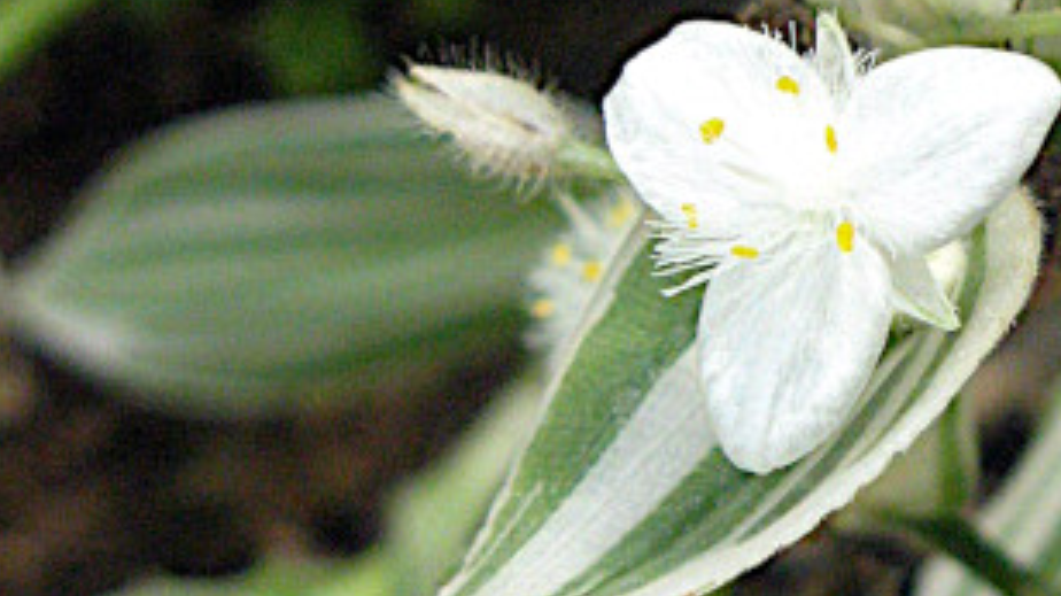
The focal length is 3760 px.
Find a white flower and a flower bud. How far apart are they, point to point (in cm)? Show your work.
White flower: at (814, 204), depth ≈ 13.9 cm
Flower bud: at (494, 122), depth ≈ 15.0 cm
Offset in the image plane ≈ 1.4 cm
Depth offset = 15.0 − 13.9 = 1.1 cm
Total distance = √(offset in the image plane² + depth offset²) = √(1.4² + 1.1²) = 1.8 cm
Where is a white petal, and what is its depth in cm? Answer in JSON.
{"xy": [790, 346], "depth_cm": 14.0}
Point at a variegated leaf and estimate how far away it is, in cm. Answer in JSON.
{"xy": [666, 466], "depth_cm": 14.7}
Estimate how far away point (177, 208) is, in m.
0.253
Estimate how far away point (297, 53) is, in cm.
28.3
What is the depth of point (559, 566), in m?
0.144
